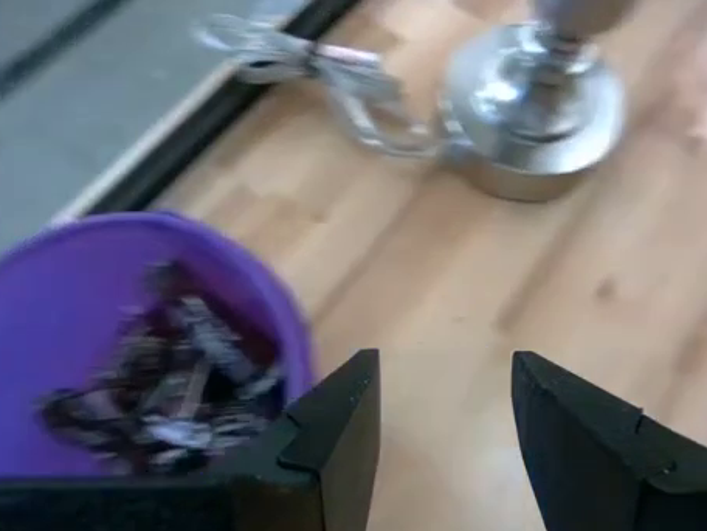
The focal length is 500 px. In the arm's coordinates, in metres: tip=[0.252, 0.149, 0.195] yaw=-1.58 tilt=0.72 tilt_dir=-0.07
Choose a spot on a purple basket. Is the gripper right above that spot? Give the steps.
Purple basket: pixel (20, 339)
Where the gripper would land: (405, 438)
Error right in the image ~ -0.174 m
Error up in the image ~ 0.035 m
Image right, in the arm's axes = (cos(yaw), sin(yaw)) = (cos(-1.58), sin(-1.58)) = (-0.009, -1.000)
Image up, in the arm's axes = (-sin(yaw), cos(yaw)) = (1.000, -0.009)
Move = error right * image right + error up * image up = -0.174 * (-0.009, -1.000) + 0.035 * (1.000, -0.009) = (0.037, 0.174) m
Target = tip + move = (0.252, 0.149) + (0.037, 0.174) = (0.289, 0.323) m
Length of the move = sqrt(0.037**2 + 0.174**2) = 0.178 m
Lined up (within 0.02 m)? 0.178 >= 0.02, so no
